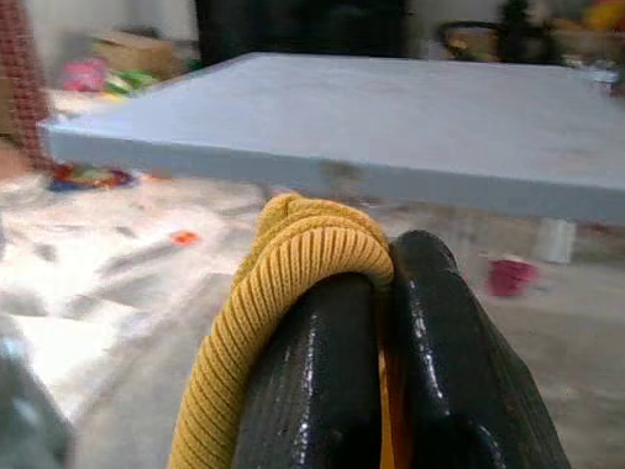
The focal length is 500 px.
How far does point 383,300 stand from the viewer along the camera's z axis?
0.245ft

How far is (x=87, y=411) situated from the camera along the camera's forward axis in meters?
1.080

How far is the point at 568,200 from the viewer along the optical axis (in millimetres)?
485

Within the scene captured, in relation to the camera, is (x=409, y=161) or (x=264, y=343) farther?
(x=409, y=161)

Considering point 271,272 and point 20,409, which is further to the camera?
point 20,409

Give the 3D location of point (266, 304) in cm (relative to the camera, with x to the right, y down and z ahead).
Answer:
(-0.6, 0.9, 6.5)

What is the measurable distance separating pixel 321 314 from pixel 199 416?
21 mm

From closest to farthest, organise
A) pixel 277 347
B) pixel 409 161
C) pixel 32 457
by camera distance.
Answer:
pixel 277 347
pixel 409 161
pixel 32 457

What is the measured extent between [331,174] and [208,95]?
1.268 feet

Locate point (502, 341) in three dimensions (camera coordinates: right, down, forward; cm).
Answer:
(2.5, 1.4, 6.4)

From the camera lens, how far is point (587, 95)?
84.4cm

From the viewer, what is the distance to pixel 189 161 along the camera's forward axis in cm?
58.4

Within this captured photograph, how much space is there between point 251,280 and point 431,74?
963 mm

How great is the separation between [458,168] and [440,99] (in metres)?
0.350

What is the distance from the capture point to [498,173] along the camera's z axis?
49.4 cm

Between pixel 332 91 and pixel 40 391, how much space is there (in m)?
0.729

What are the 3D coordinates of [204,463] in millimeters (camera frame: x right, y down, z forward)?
(-14, 31, 68)

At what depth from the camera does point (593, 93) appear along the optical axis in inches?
33.62

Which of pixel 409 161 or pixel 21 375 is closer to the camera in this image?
pixel 409 161

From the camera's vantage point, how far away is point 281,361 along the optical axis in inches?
2.40

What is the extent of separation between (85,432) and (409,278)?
1.148 m

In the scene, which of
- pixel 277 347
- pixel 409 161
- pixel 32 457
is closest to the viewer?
pixel 277 347

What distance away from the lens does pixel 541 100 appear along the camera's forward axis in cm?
81.9
